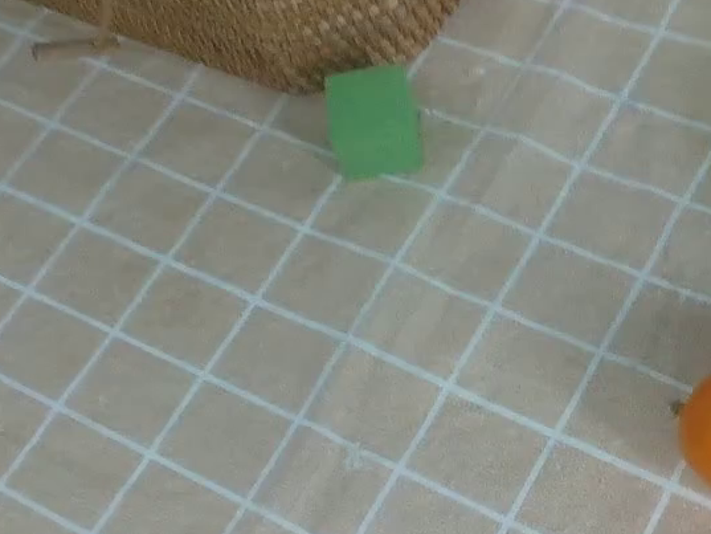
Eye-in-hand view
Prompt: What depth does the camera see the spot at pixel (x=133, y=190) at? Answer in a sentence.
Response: In camera coordinates, the spot at pixel (x=133, y=190) has a depth of 57.1 centimeters.

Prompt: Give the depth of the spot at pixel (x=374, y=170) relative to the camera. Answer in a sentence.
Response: Relative to the camera, the spot at pixel (x=374, y=170) sits at a depth of 54.4 centimeters.

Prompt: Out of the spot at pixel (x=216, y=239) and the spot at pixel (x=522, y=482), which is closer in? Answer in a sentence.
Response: Between the spot at pixel (x=522, y=482) and the spot at pixel (x=216, y=239), the nearer to the camera turns out to be the spot at pixel (x=522, y=482).

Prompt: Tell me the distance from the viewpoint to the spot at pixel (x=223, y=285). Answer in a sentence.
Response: The spot at pixel (x=223, y=285) has a depth from the camera of 53.4 centimeters.

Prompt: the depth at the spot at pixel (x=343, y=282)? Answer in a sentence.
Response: The camera sees the spot at pixel (x=343, y=282) at a depth of 52.2 centimeters.

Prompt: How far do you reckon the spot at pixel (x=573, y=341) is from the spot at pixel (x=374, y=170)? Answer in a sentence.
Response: Between the spot at pixel (x=573, y=341) and the spot at pixel (x=374, y=170), the distance is 12.3 centimeters.

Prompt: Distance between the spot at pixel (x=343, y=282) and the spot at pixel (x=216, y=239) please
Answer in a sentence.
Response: The vector from the spot at pixel (x=343, y=282) to the spot at pixel (x=216, y=239) has a length of 6.6 centimeters.

